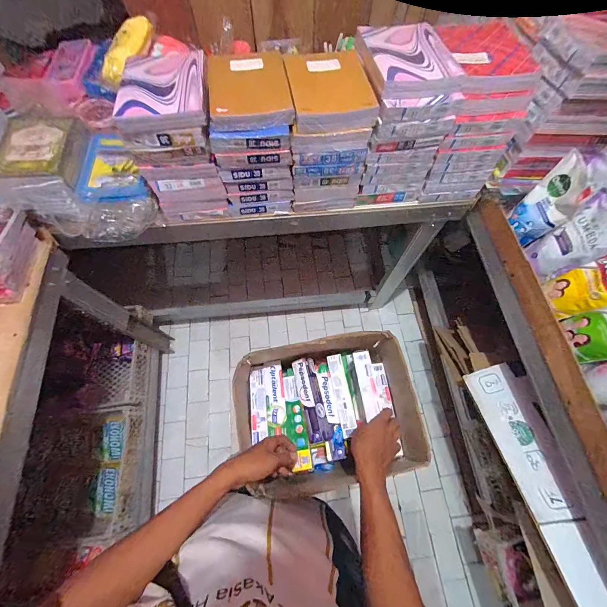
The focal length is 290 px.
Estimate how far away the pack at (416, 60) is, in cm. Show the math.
Edge pixels: (363, 65), (460, 65)
Physical size ~ 20.0 cm
Size in the image = 460 - 363 = 97 px
Depth = focal length * physical size / size in the image = 290 * 20.0 / 97 = 59.8 cm
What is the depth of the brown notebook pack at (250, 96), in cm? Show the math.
Edge pixels: (208, 91), (290, 91)
Physical size ~ 17.1 cm
Size in the image = 290 - 208 = 82 px
Depth = focal length * physical size / size in the image = 290 * 17.1 / 82 = 60.5 cm
